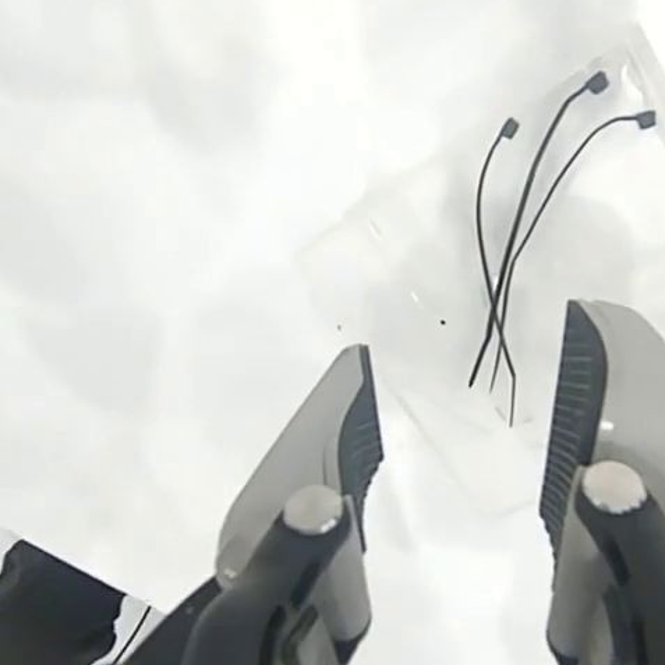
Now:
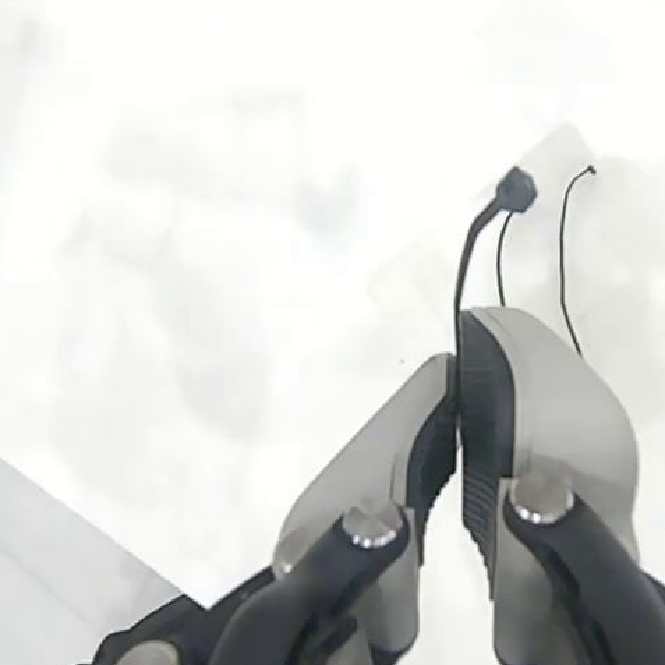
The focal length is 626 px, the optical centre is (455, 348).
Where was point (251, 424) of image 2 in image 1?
[143, 394]
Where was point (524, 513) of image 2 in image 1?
moved
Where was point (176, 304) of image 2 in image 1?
[7, 237]
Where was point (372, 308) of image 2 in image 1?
[297, 257]
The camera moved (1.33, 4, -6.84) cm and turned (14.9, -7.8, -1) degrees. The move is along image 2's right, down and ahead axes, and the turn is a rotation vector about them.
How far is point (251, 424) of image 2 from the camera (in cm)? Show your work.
Same point in image 1: (143, 394)
Lens distortion: small
With the camera's turn undone = (143, 394) rotated by (-14.9, 7.8, 1) degrees = (228, 552)
Shift in y = 552 - 424 = 128 px
Pixels from centre = 552 - 348 = 204 px
Depth = (focal length * move down - pixels from centre * move ahead) / shift = (626 * 4 - 204 * (-6.84)) / 128 = (2504 - (-1395.36)) / 128 = 3899.36 / 128 = 30.5 cm
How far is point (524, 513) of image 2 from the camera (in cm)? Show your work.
Same point in image 1: it moved, so can't triangulate
Depth ~ 8.6 cm
